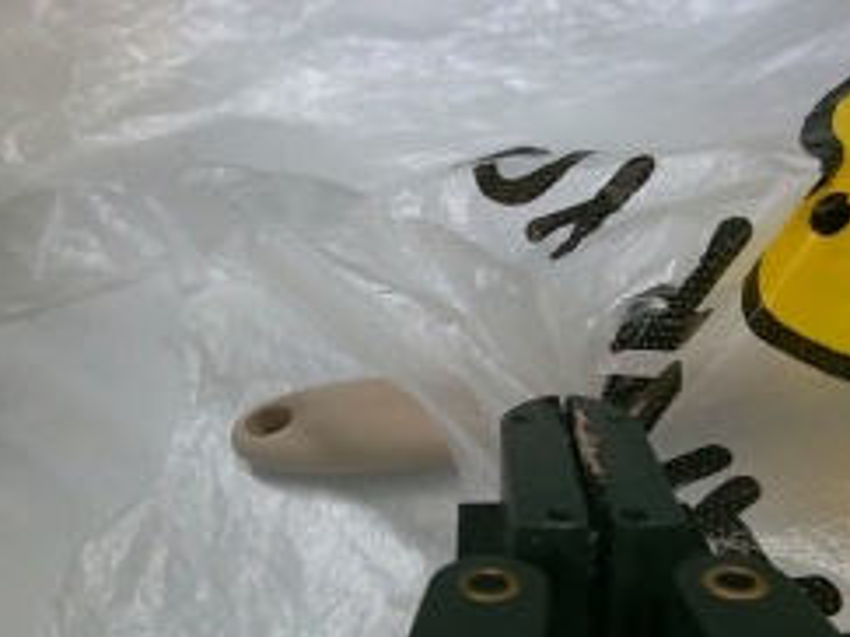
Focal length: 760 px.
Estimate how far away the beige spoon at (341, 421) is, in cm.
17.5
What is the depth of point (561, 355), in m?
0.14
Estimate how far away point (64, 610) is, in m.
0.18
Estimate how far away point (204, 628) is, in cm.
16.6
